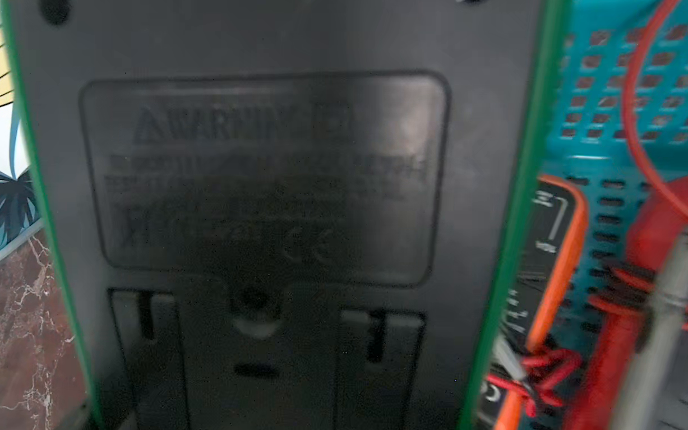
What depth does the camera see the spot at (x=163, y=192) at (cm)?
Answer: Estimated at 5.6 centimeters.
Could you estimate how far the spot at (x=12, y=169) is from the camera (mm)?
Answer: Roughly 357 millimeters from the viewpoint.
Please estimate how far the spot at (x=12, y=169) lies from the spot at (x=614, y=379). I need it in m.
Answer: Looks like 0.521 meters.
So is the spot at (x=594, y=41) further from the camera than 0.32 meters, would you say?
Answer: No
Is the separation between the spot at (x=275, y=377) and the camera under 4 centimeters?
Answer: No
